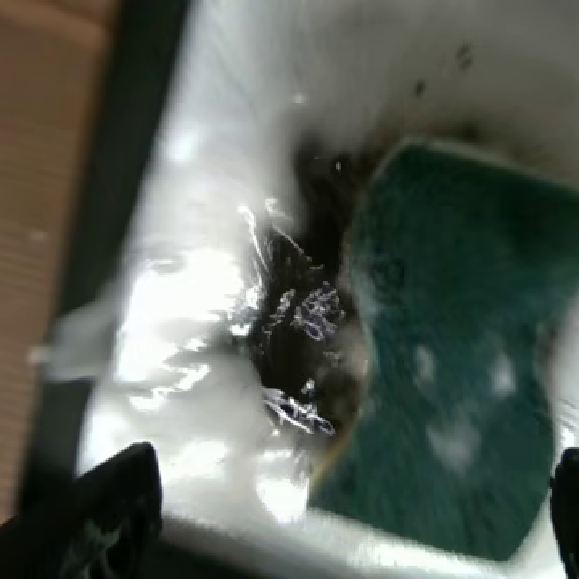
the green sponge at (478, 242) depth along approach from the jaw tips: 54 millimeters
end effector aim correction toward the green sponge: 32 millimeters to the right, then 25 millimeters up
